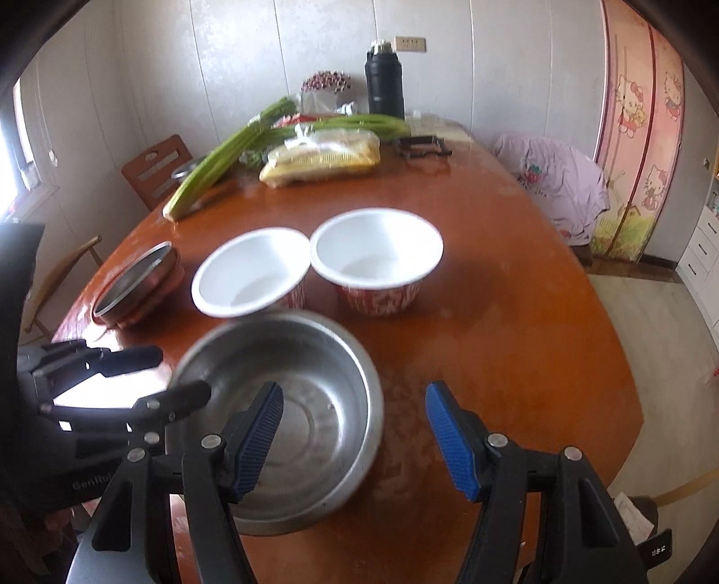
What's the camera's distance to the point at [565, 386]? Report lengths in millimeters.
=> 170
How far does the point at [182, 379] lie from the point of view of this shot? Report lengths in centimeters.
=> 16.3
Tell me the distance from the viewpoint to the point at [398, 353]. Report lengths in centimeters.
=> 21.0
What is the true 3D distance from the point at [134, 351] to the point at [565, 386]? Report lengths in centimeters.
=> 32.7
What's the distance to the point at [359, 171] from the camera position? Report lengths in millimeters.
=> 430
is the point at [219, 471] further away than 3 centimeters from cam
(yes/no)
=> Yes.
